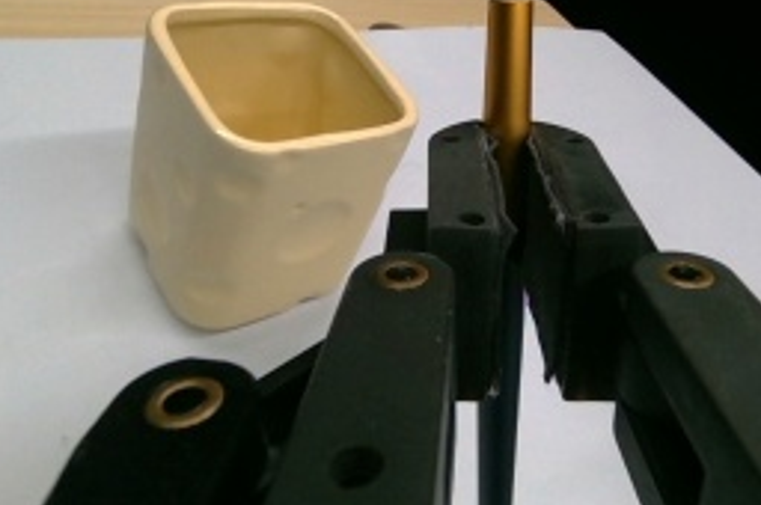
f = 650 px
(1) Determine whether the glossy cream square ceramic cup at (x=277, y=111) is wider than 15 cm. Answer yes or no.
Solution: No
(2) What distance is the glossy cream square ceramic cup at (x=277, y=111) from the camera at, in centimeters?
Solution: 29.1 cm
